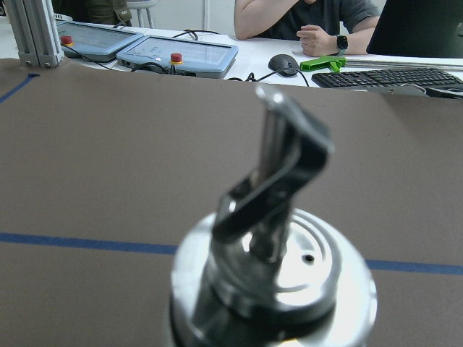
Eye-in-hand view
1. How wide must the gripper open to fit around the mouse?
About 9.1 centimetres
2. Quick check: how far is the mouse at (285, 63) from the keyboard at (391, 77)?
About 29.8 centimetres
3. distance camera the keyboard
About 93.3 centimetres
